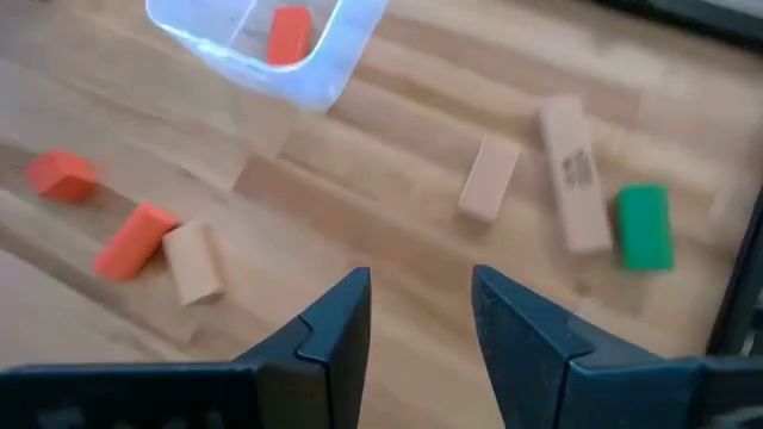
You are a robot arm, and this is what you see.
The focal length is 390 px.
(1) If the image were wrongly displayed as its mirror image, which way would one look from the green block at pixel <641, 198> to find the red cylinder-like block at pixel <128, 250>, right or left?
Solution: right
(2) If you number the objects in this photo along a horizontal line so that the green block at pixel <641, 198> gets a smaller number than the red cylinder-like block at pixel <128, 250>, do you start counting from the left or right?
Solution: right
